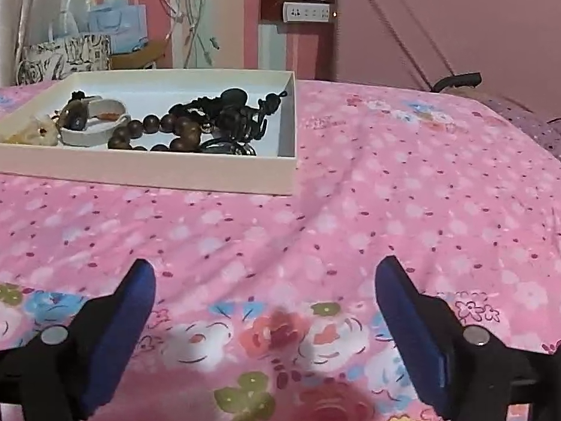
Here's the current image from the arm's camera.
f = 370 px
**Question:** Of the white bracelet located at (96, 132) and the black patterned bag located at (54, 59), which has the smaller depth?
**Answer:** the white bracelet

